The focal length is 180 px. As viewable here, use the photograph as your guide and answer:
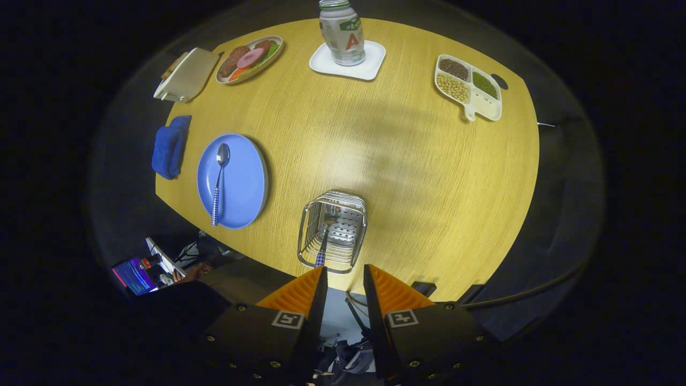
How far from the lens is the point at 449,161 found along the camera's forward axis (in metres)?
0.260

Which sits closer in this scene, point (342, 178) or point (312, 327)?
point (312, 327)

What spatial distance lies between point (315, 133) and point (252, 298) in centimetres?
45.9

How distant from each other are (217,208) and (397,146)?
0.377m

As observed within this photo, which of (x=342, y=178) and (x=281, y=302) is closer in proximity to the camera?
(x=281, y=302)

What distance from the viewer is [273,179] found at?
0.303m

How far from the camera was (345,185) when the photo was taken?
0.952 feet

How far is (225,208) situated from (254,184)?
10.8 cm

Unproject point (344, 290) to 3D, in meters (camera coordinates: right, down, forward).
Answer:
(-0.006, 0.229, 0.342)

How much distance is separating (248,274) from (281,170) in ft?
1.251

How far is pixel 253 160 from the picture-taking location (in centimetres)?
29.0

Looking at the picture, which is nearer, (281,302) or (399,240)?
(281,302)

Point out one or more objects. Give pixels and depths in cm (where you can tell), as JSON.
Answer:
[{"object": "food plate", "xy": [249, 58]}, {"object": "divided dish", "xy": [469, 86]}, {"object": "spoon", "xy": [218, 182], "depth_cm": 30.4}, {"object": "wire cutlery holder", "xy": [333, 231]}, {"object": "round wooden tabletop", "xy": [375, 160], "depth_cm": 27.6}, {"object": "lit laptop", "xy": [134, 275]}]

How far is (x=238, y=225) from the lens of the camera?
1.002 feet

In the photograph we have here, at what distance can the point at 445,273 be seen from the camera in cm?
30.4

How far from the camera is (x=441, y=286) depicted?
0.311m

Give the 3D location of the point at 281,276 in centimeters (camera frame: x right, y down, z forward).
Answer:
(-20.5, 27.5, 47.8)

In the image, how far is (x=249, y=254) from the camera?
351 mm
